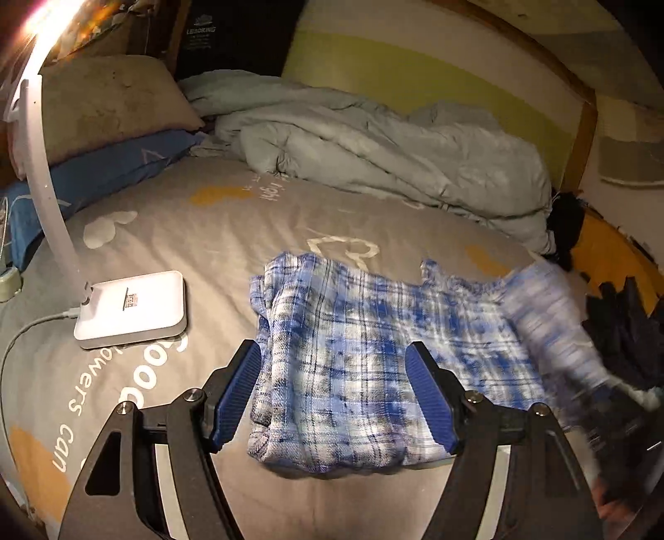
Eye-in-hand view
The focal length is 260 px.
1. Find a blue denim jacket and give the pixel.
Not in this picture
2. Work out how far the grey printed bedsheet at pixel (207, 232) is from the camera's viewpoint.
Approx. 34.9 cm
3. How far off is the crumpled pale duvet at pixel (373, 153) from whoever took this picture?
Approx. 57.9 cm
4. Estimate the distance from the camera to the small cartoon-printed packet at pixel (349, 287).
Can't see any small cartoon-printed packet
